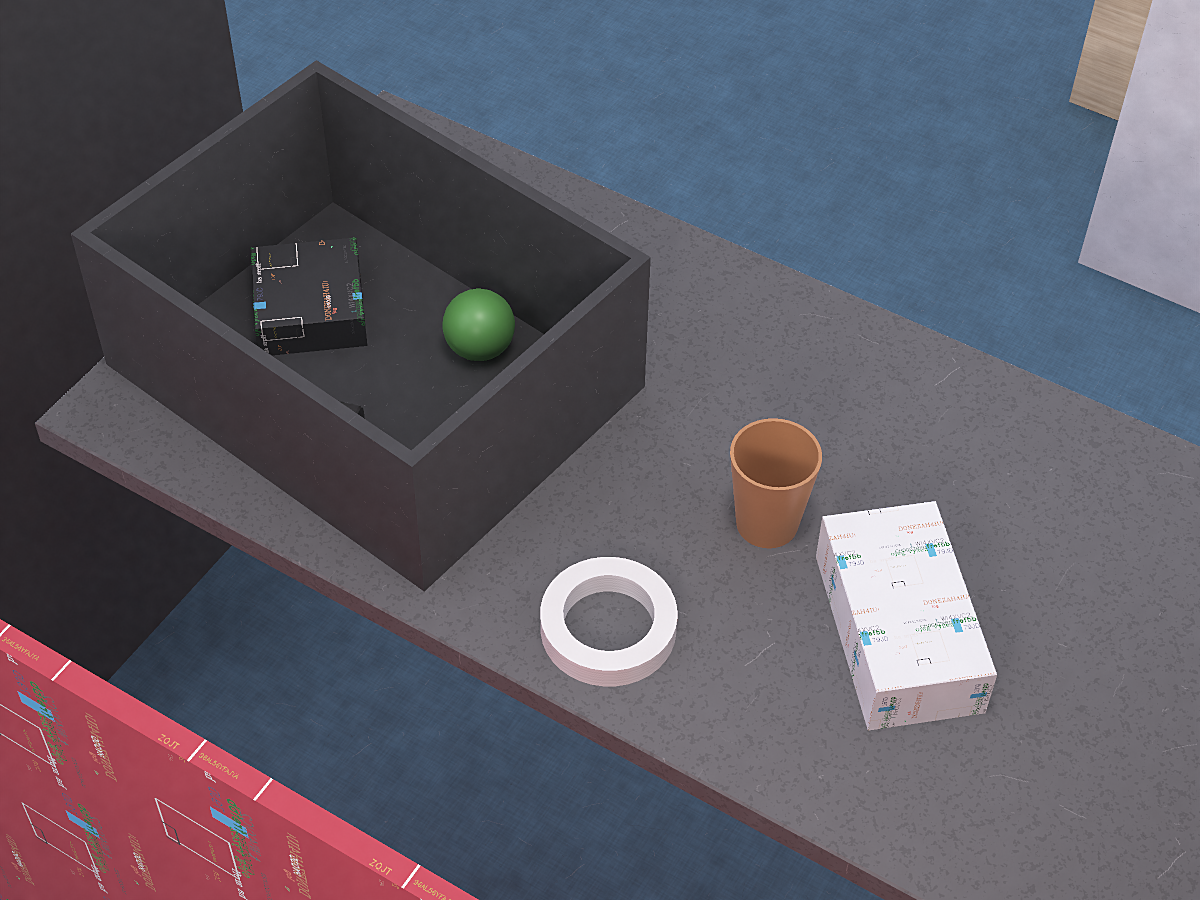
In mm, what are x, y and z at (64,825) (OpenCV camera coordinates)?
(-451, 316, 1667)

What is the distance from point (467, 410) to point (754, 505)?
10.22 inches

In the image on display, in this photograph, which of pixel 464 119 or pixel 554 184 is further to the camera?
pixel 464 119

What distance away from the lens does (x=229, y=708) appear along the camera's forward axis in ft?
8.310

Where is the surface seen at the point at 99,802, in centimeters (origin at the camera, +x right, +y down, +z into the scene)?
(-39.7, 27.9, 157.1)

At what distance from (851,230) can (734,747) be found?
1.635 m

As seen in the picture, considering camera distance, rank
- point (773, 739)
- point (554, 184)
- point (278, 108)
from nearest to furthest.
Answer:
point (773, 739) < point (278, 108) < point (554, 184)

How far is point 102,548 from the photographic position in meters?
2.408

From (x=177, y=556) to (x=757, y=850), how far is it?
0.836 metres

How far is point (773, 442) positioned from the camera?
1696 millimetres

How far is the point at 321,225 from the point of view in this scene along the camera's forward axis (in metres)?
1.953

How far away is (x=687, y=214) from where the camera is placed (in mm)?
3110

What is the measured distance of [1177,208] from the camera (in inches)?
113.15

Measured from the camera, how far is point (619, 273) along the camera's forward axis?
1685mm

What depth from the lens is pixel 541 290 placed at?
1822mm

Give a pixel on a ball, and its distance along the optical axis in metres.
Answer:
(478,324), 1.794 metres

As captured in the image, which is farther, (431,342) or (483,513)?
(431,342)

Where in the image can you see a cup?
[772, 465]

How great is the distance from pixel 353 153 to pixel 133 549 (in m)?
0.790
